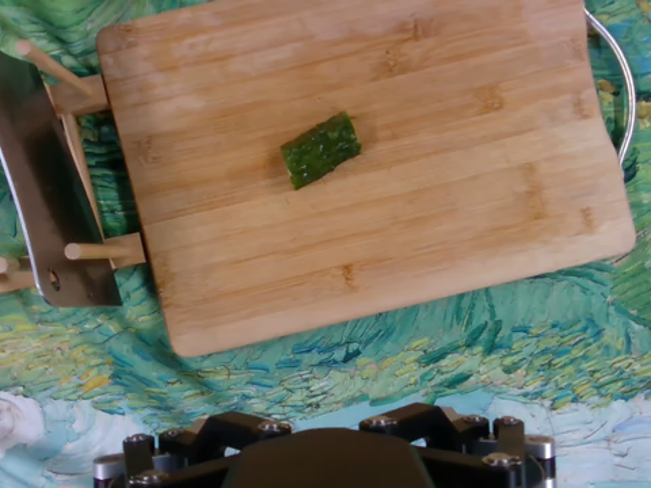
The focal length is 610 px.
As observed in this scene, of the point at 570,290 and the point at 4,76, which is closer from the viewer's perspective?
the point at 4,76

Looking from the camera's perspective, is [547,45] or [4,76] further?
[547,45]

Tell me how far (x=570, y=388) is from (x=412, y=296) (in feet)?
0.455

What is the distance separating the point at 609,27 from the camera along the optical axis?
449mm

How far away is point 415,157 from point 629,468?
0.920 feet

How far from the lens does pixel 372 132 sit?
0.435 meters

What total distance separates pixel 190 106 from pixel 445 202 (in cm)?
19.2

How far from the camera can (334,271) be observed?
435 mm

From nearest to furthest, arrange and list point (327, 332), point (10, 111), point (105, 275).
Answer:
point (10, 111), point (105, 275), point (327, 332)

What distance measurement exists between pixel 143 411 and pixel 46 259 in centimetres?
14.5

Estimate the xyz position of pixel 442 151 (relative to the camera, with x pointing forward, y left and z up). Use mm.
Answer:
(436, -83, 66)

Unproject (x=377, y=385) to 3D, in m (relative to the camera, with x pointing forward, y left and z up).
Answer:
(0.450, -0.039, -0.105)

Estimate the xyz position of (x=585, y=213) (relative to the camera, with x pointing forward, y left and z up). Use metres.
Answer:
(0.436, -0.185, 0.022)

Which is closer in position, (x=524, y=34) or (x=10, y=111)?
(x=10, y=111)

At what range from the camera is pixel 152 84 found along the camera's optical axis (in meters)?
0.433

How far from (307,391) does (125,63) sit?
10.52 inches

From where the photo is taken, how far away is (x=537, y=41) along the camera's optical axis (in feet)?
1.433

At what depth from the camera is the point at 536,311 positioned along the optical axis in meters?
0.450

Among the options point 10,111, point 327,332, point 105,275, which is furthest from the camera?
point 327,332

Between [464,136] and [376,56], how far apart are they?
0.084 metres

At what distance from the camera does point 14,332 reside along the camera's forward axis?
0.444 m

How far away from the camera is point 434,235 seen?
43.5 cm

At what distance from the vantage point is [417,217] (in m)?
0.435
